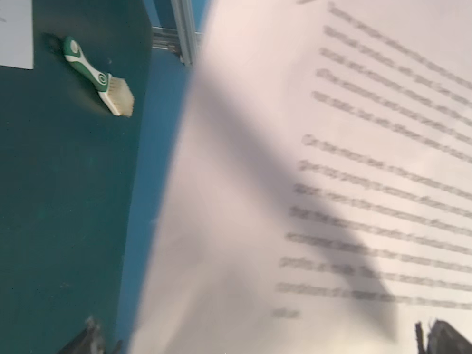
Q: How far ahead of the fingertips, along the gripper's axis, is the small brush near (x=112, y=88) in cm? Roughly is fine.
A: about 34 centimeters
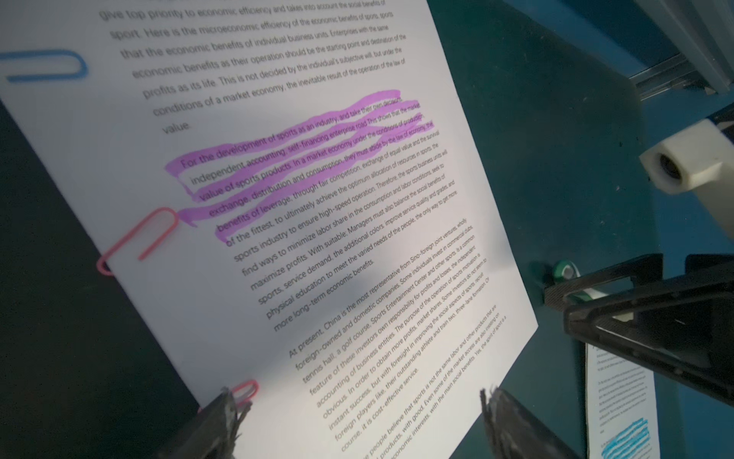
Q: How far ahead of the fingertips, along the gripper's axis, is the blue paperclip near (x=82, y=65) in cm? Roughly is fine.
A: about 5 centimeters
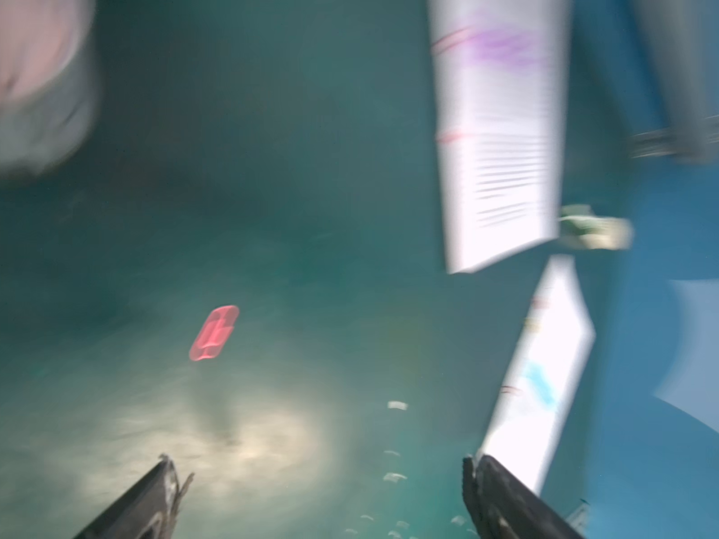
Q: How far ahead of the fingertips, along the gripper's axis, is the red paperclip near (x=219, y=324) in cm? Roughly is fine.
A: about 8 centimeters
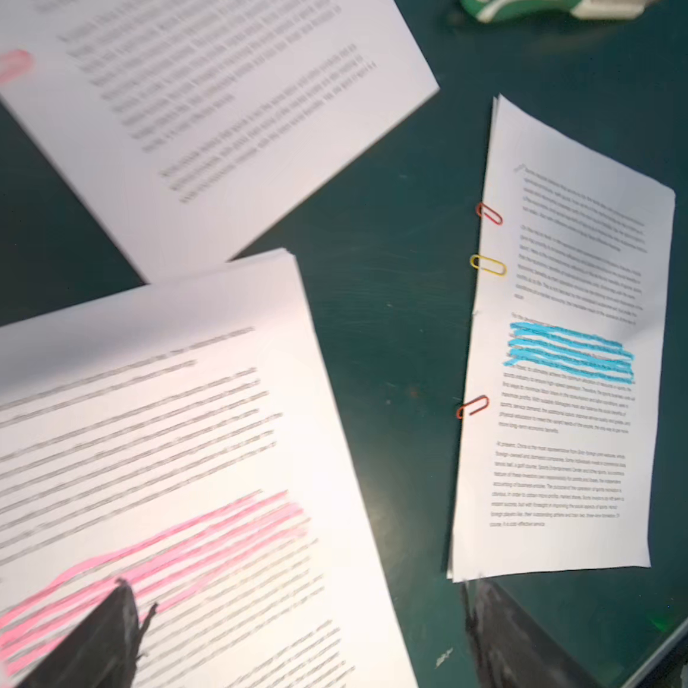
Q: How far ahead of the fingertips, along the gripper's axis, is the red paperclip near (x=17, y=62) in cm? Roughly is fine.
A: about 14 centimeters
